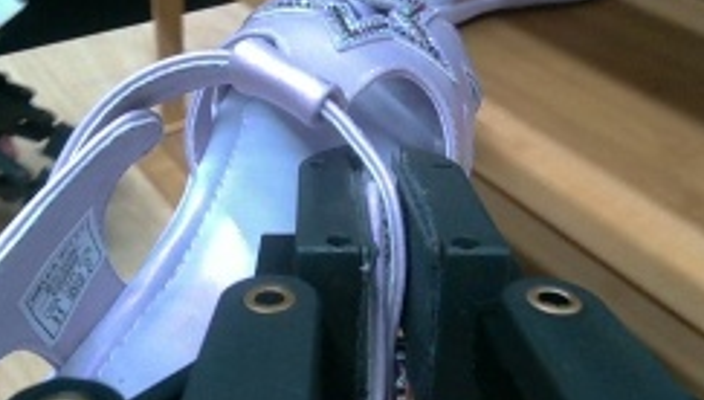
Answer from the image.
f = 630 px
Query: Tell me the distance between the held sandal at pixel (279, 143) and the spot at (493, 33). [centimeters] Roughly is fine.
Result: About 16 cm, straight-line.
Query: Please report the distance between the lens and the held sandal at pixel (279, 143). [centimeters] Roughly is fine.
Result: About 13 cm.
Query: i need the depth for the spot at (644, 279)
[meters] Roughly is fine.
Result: The camera is 0.17 m from the spot at (644, 279).
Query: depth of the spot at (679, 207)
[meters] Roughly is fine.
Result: About 0.19 m.
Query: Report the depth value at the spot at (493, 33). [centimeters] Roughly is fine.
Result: Estimated at 27 cm.
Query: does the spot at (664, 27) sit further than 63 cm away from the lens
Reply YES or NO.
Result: NO
